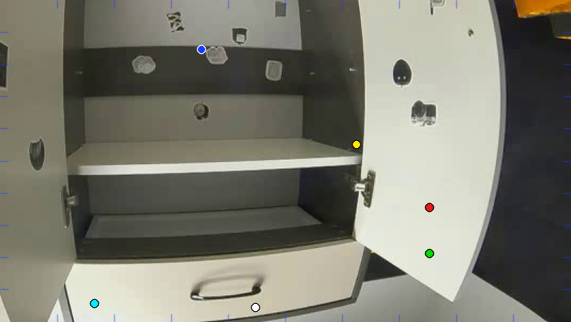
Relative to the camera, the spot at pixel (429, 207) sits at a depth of 20 cm.
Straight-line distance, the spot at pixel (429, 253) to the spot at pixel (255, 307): 14 cm.
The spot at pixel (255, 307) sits 26 cm from the camera.
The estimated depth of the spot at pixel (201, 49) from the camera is 32 cm.
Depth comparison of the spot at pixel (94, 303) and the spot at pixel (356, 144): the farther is the spot at pixel (356, 144).
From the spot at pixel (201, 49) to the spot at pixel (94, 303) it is 28 cm.
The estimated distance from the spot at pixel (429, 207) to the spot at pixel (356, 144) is 10 cm.
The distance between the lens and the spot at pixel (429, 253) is 20 cm.
